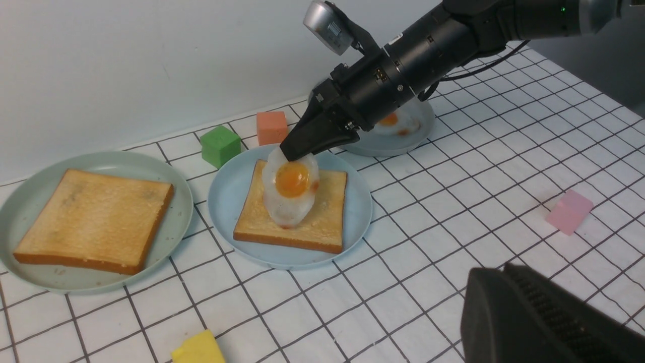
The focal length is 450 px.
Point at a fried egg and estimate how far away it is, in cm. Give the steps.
Pixel: (289, 177)
Edges: (280, 226), (294, 161)
Size in pixels = √((294 − 280)² + (226 − 161)²) = 66 px
Physical size ≈ 7.1 cm
Depth = focal length × physical size ÷ size in pixels = 450 × 7.1 ÷ 66 = 48.4 cm
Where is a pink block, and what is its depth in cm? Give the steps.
Pixel: (572, 209)
Edges: (557, 228), (582, 195)
Size in pixels = √((582 − 557)² + (228 − 195)²) = 41 px
Physical size ≈ 5.0 cm
Depth = focal length × physical size ÷ size in pixels = 450 × 5.0 ÷ 41 = 54.9 cm
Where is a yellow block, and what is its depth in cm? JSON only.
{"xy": [204, 347], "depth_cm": 37.5}
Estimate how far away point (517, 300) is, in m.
0.099
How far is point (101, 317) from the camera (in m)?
0.418
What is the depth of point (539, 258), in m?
0.530
